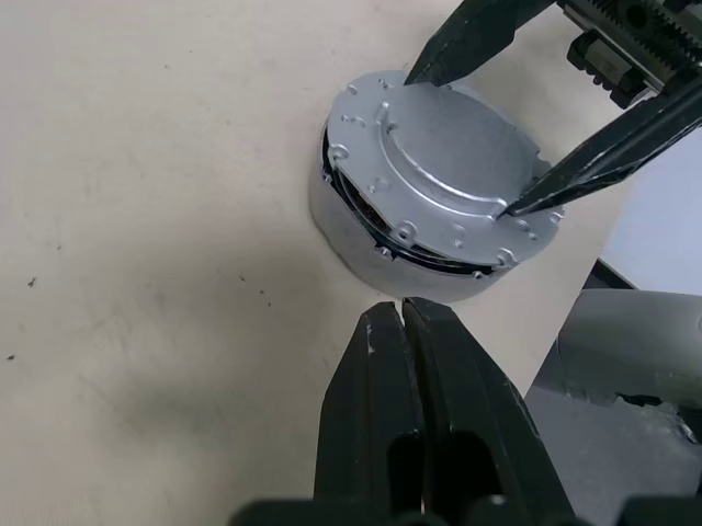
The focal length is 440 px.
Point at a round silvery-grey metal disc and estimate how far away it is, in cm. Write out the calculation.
Position in the image: (432, 158)
Opposite edges: (328, 135), (519, 192)
Apparent size = √((519 - 328)² + (192 - 135)²) = 199 px
Physical size ≈ 6.7 cm
Depth = focal length · physical size / apparent size = 440 · 6.7 / 199 = 14.8 cm
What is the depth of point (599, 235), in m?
0.208
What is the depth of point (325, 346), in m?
0.144
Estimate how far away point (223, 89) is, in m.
0.177
